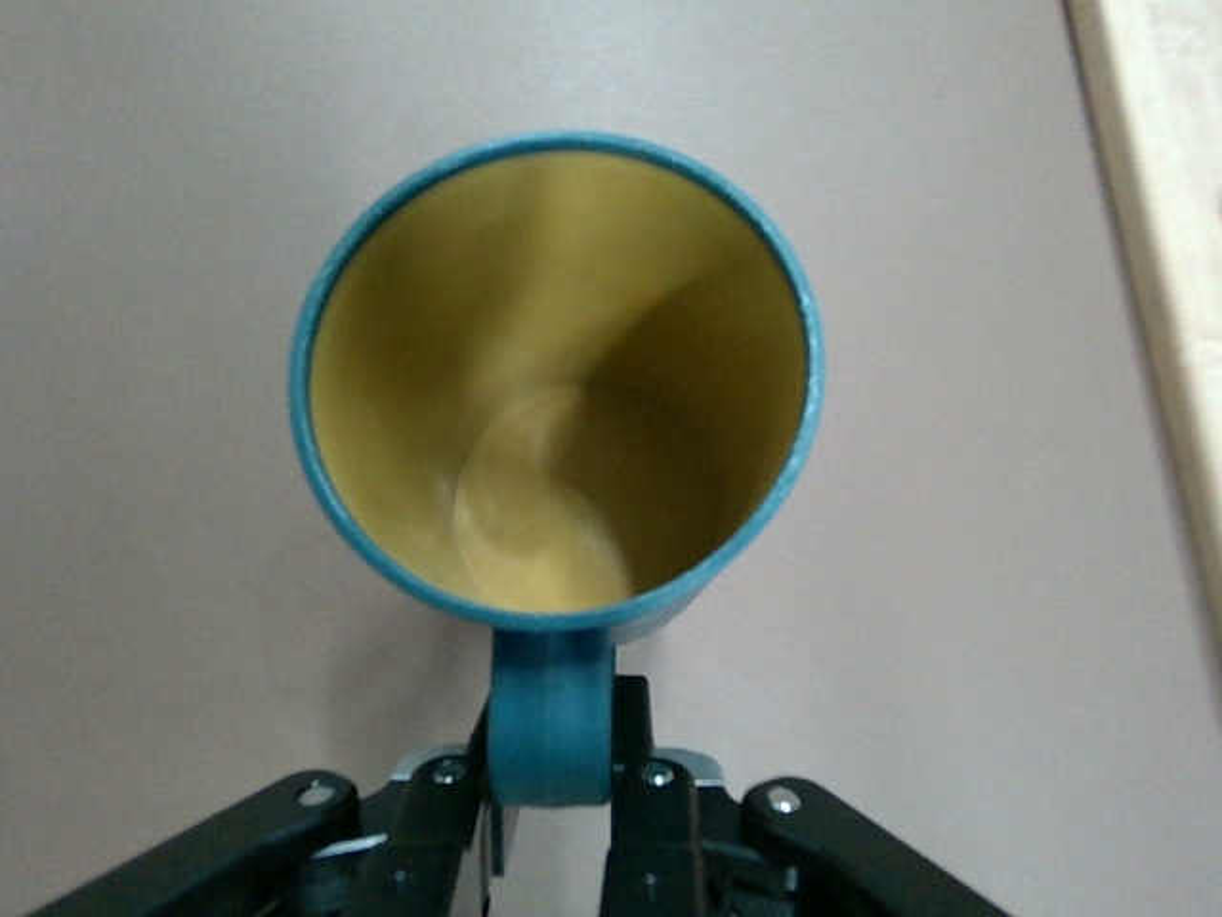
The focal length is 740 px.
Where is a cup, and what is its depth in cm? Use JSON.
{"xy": [558, 358], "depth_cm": 19.0}
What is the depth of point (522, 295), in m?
0.158
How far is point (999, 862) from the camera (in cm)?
24.4
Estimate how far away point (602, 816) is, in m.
0.232
